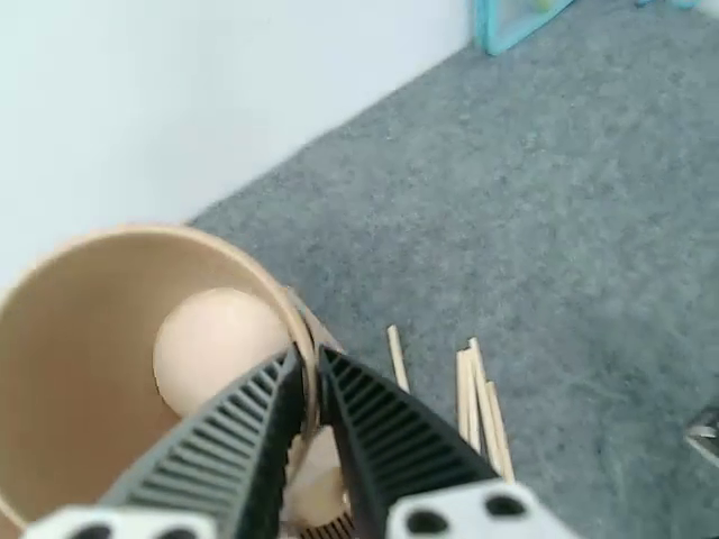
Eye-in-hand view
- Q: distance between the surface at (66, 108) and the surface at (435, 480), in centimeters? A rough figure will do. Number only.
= 34
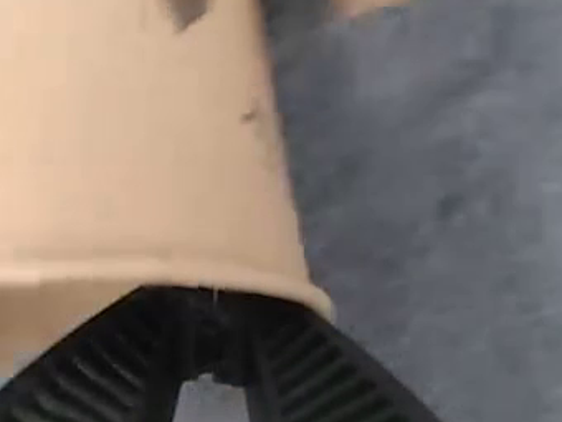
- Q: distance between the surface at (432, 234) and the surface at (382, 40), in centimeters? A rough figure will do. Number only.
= 5
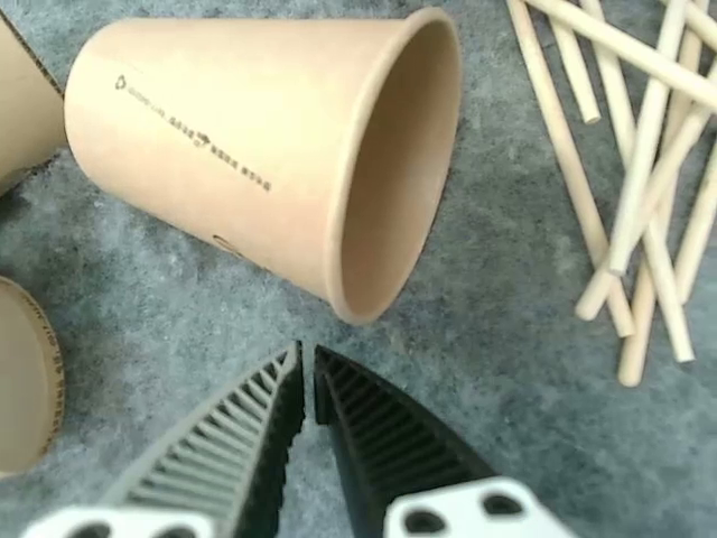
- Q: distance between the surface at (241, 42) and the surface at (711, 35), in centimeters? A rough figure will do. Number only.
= 15
